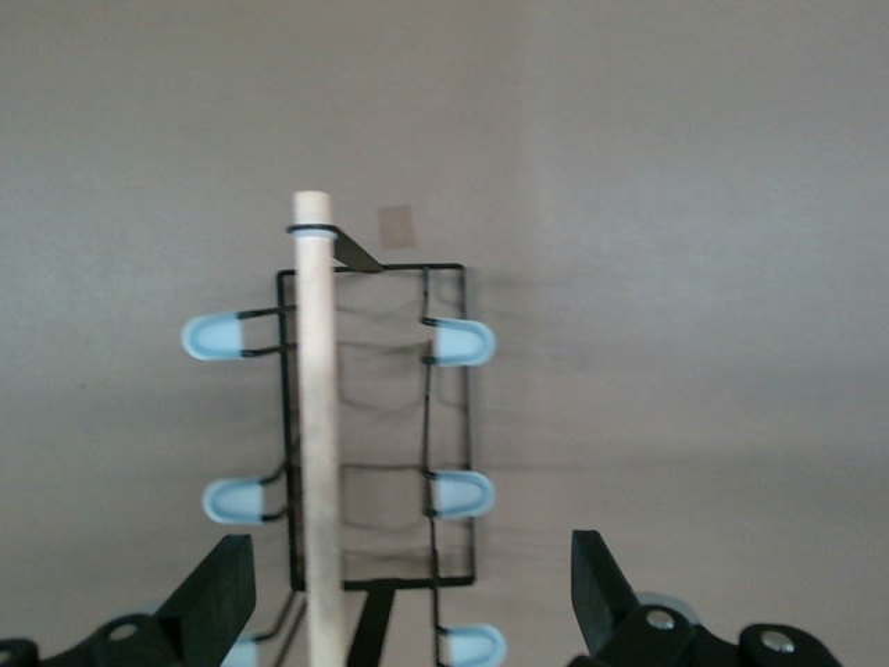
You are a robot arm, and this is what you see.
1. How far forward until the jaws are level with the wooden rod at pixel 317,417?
About 4.7 cm along the axis.
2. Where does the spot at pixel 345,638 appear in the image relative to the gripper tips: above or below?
In the image, the spot at pixel 345,638 is below the gripper tips.
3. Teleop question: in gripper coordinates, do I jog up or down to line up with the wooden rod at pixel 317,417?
Move the gripper up.
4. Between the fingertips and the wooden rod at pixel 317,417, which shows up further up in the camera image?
The wooden rod at pixel 317,417 is further up in the camera image.
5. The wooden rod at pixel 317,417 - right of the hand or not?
no
